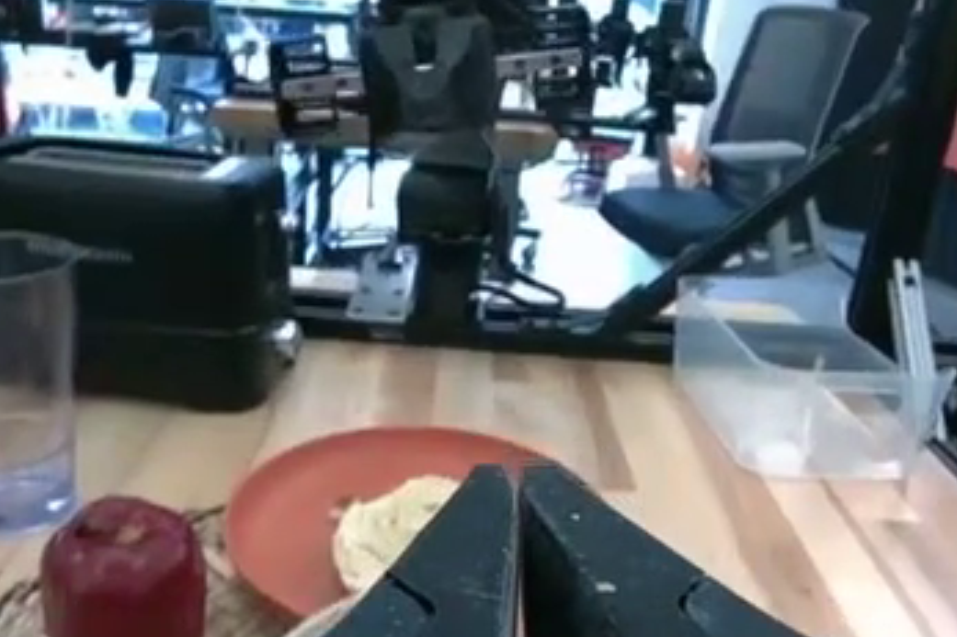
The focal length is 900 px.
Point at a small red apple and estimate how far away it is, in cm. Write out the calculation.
Position in the image: (122, 563)
Edge pixels: (42, 590), (205, 590)
Size in pixels = 205 − 42 = 163 px
Real size ≈ 6.0 cm
Depth = focal length × real size ÷ size in pixels = 900 × 6.0 ÷ 163 = 33.1 cm
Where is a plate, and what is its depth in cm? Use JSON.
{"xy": [343, 467], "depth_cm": 51.6}
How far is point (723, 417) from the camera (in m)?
0.64
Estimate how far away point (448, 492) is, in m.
0.48
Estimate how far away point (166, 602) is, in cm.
33.7
